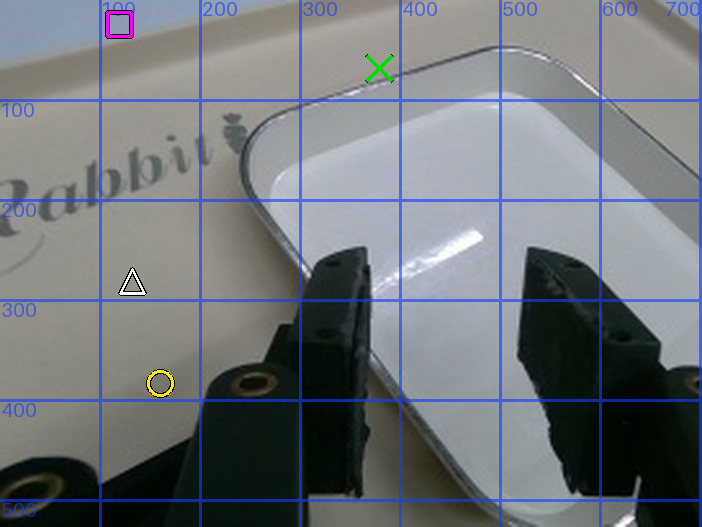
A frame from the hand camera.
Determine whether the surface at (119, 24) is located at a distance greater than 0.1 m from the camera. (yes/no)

yes

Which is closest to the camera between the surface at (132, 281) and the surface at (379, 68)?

the surface at (132, 281)

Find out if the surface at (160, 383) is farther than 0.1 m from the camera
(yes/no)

yes

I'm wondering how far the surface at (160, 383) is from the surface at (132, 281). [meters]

0.034 m

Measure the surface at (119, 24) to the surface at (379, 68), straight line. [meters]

0.110 m

